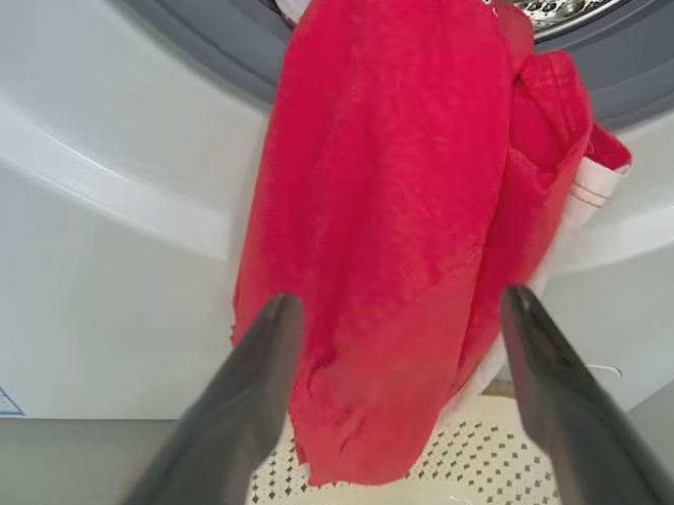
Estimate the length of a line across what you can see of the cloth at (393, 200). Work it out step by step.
True size ≈ 13.2 cm
Endpoints: (255, 188), (583, 218)
Size in the image = √((583 − 255)² + (218 − 188)²) = 329 px
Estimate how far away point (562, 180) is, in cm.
19.0
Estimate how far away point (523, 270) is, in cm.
20.7
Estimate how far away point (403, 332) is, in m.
0.202
